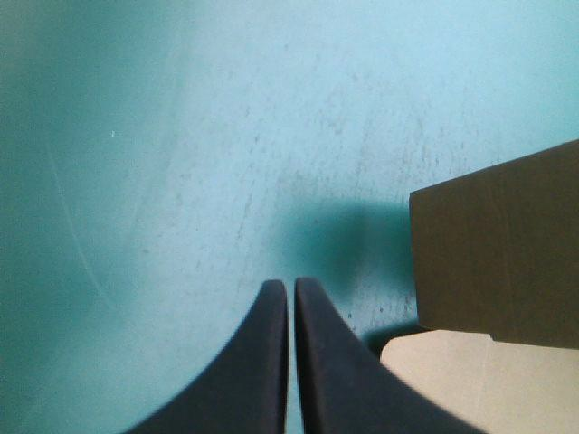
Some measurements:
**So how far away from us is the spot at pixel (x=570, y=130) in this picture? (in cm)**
It's 49.6 centimetres away.

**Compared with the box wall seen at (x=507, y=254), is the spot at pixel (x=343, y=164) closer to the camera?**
No

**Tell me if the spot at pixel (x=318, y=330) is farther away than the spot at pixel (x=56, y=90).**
No

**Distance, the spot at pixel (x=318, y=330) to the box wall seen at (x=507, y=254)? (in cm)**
18.0 centimetres or so.

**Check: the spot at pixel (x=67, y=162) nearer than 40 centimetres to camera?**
Yes

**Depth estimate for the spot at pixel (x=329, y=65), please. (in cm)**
I'd say 37.2 centimetres.

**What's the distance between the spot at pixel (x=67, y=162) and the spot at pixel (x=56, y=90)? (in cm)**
roughly 4.6 centimetres

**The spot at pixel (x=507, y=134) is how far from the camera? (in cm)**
Close to 45.2 centimetres.

